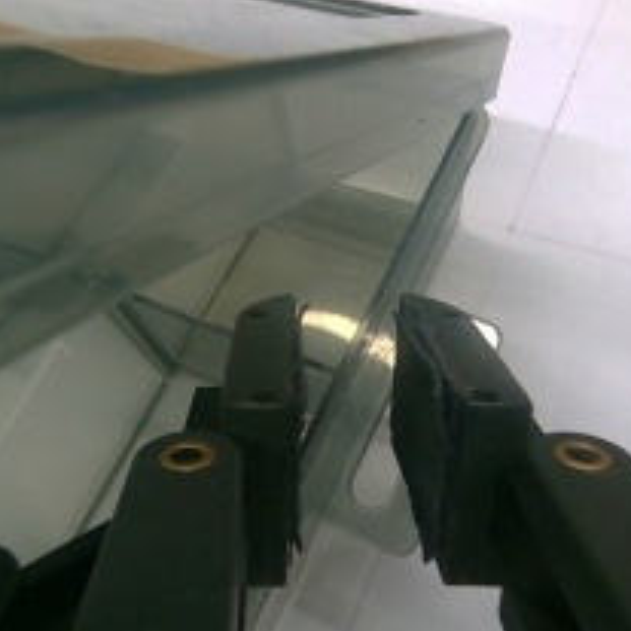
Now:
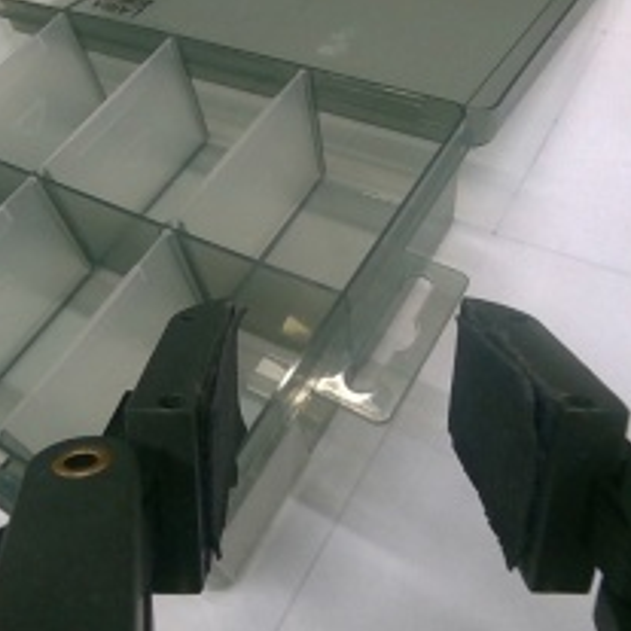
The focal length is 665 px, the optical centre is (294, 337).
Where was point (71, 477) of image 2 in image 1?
on the gripper
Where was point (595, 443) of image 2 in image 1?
on the gripper
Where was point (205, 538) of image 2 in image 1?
on the gripper
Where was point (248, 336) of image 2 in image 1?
hidden
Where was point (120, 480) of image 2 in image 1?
on the gripper
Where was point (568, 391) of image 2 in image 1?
on the gripper
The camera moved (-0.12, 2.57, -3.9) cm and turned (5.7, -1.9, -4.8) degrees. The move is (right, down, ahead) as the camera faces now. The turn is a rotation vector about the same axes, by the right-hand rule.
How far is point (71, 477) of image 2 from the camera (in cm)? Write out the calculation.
Same point in image 1: it moves with the camera, so can't triangulate
Depth by eye ~ 6.9 cm
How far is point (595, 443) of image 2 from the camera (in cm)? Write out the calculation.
Same point in image 1: it moves with the camera, so can't triangulate
Depth by eye ~ 7.3 cm
